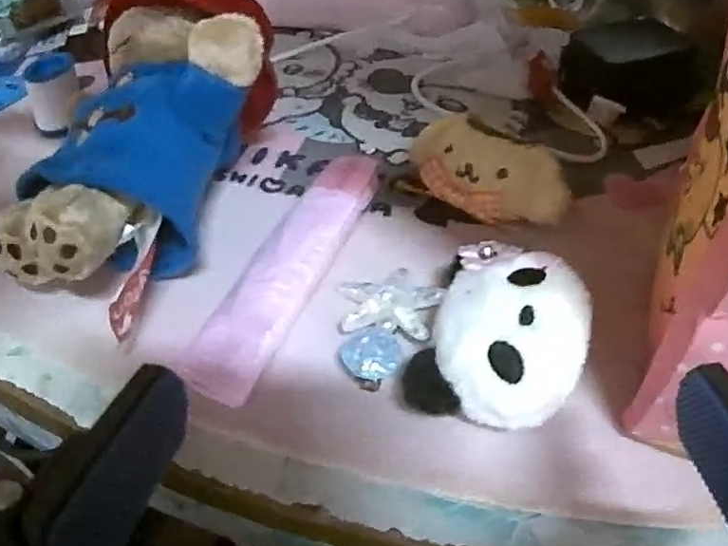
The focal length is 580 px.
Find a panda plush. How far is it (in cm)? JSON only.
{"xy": [506, 353], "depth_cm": 15.7}
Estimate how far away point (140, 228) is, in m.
0.17
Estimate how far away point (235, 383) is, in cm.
16.2
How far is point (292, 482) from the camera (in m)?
0.15
